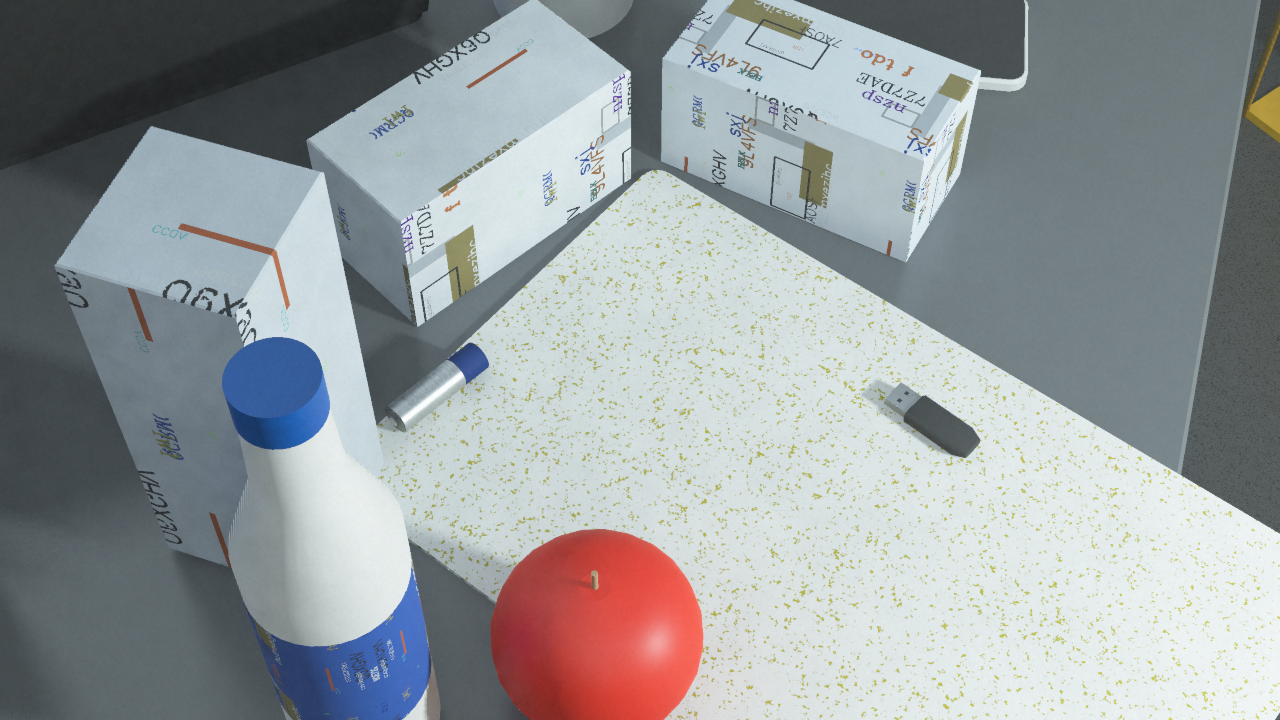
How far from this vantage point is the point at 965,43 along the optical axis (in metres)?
0.95

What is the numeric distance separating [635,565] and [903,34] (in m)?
0.39

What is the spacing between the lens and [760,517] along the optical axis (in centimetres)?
79.1

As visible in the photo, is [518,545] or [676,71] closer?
[518,545]

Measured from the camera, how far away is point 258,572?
0.61 metres

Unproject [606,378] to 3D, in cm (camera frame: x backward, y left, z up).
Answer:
(-83.4, 1.5, -0.8)

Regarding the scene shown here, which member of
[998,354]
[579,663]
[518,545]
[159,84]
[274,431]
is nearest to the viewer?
[274,431]

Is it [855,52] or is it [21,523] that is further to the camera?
[855,52]

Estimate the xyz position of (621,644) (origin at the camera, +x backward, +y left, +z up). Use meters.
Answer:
(-0.677, 0.007, -0.104)

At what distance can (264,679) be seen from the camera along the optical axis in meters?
0.75

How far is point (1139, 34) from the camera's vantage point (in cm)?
96.8

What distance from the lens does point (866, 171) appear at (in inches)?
33.19

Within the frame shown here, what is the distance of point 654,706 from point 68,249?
268 mm

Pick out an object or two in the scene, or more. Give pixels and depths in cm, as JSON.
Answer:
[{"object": "battery", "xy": [437, 387], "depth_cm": 81.5}, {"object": "box", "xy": [817, 118], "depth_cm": 83.4}]

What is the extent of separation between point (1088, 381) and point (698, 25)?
0.24m

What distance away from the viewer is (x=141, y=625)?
0.76 meters

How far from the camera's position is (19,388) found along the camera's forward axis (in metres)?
0.83

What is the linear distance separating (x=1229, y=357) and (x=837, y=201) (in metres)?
1.08
